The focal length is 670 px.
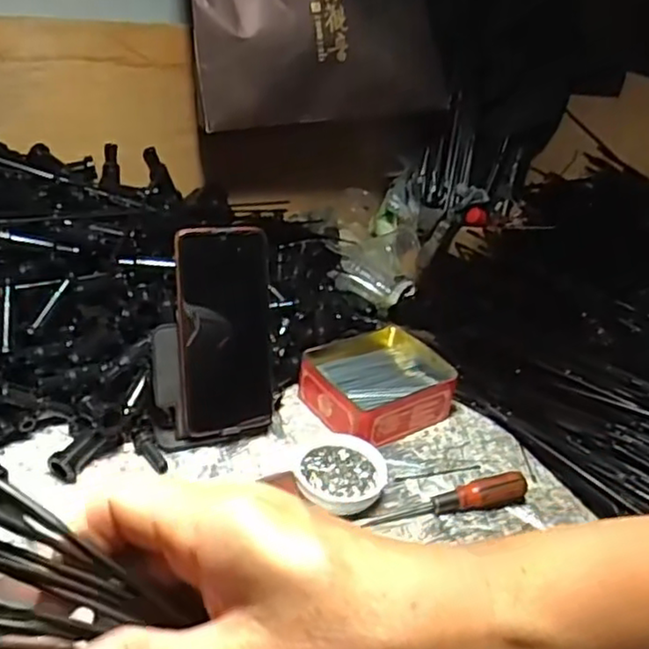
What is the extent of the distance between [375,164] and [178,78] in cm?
28.6

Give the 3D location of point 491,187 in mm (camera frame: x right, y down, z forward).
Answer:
(229, -188, 928)

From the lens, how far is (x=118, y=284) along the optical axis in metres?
0.64

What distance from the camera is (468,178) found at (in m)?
0.88

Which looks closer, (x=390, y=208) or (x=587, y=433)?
(x=587, y=433)

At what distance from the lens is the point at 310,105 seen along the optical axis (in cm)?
73.5

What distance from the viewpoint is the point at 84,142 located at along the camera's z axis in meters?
0.73

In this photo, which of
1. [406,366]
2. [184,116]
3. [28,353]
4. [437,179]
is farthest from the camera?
[437,179]

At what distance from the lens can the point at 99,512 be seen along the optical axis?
203 millimetres

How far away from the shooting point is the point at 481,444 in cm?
62.4

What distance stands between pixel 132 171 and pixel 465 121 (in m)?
0.42

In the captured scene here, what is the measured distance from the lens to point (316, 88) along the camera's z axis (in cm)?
72.9

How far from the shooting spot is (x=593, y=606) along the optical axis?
0.19 meters

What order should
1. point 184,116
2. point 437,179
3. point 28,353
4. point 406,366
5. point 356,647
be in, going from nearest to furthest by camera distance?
point 356,647
point 28,353
point 406,366
point 184,116
point 437,179

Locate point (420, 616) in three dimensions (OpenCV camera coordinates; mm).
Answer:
(25, 77, 177)

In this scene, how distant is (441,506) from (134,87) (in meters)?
0.54

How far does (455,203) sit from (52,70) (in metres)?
0.48

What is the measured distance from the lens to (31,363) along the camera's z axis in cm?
57.0

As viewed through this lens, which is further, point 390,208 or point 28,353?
point 390,208

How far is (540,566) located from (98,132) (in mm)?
685

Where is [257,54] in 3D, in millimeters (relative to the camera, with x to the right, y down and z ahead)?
(-69, -278, 693)

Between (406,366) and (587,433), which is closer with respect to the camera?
(587,433)

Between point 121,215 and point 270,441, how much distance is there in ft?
0.89
